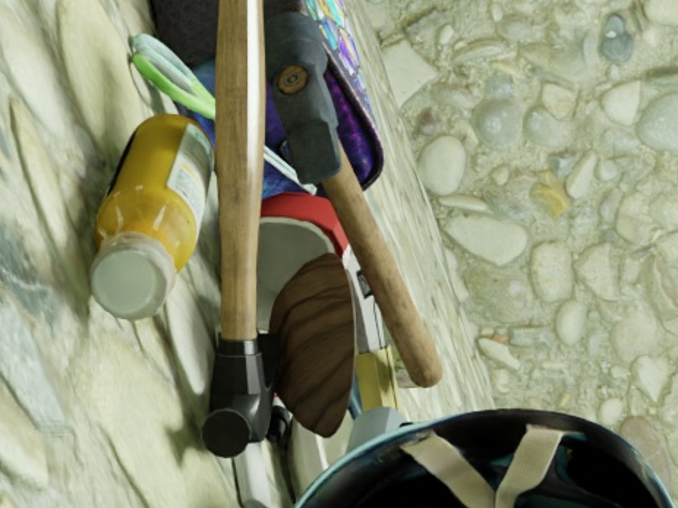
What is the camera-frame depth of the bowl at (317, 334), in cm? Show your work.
Opposite edges: (320, 255), (320, 437)
Physical size across the view ≈ 11.7 cm
Size in the image = 437 - 255 = 182 px
Focal length ≈ 1340 px
Distance from the camera = focal length * physical size / size in the image = 1340 * 11.7 / 182 = 86.1 cm
